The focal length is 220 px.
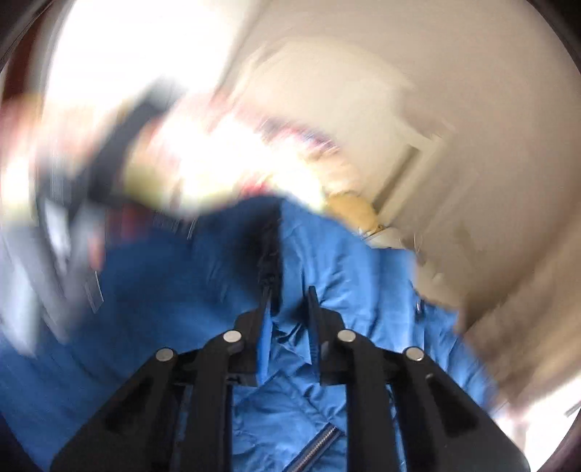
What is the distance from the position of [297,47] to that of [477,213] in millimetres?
1375

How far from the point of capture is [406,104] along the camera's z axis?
783 millimetres

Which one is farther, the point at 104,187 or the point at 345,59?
the point at 345,59

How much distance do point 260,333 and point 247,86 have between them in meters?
1.800

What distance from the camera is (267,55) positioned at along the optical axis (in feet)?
3.943

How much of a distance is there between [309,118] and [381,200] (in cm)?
60.8

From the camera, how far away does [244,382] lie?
6.7cm

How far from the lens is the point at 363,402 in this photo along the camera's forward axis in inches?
1.86

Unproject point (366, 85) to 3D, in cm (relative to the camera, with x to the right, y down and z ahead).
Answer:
(37.9, -75.8, 86.4)

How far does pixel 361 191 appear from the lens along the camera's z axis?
102.8cm

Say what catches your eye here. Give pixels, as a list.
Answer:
- zipper (316, 450)
- jacket (344, 261)

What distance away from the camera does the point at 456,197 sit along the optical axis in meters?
0.746

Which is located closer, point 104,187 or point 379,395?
point 379,395

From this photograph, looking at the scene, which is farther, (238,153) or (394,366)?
(238,153)

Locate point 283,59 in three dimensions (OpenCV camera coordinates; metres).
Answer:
(-0.046, -1.187, 1.127)

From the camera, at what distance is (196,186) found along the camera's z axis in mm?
293

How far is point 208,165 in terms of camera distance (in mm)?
319

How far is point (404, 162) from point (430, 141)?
16.5 centimetres
